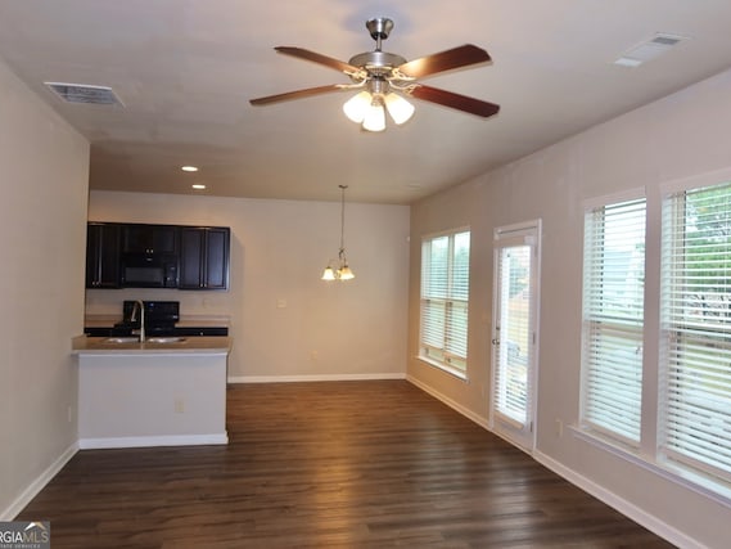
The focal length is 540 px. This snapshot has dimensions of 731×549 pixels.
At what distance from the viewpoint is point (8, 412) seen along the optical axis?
330cm

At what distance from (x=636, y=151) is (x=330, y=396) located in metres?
4.66

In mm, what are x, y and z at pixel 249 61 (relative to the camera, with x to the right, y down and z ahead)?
(-614, -1134, 2880)

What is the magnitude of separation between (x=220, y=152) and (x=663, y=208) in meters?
3.63

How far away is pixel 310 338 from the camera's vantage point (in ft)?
25.8

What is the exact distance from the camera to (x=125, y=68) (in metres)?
3.05

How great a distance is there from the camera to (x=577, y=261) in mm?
4085

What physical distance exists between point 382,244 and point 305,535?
537 cm

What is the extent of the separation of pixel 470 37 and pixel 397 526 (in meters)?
2.80

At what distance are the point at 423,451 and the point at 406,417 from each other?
1.18 meters

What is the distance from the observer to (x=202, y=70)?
3016 millimetres

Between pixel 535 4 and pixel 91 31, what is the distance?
6.68ft

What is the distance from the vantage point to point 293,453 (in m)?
4.65

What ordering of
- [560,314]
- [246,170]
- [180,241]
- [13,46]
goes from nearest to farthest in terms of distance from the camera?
[13,46] → [560,314] → [246,170] → [180,241]

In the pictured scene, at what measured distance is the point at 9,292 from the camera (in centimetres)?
325

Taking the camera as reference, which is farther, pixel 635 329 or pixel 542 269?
pixel 542 269

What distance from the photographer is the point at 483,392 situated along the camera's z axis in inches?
222

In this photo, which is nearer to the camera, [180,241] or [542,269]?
[542,269]

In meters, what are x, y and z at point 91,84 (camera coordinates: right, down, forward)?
(-1.66, -1.16, 3.32)

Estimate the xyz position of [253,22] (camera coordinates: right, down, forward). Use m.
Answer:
(-0.50, -1.14, 2.45)

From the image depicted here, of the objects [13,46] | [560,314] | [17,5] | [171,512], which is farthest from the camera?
[560,314]

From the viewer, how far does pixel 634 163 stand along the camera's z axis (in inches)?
137

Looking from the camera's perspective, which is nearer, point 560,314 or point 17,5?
point 17,5
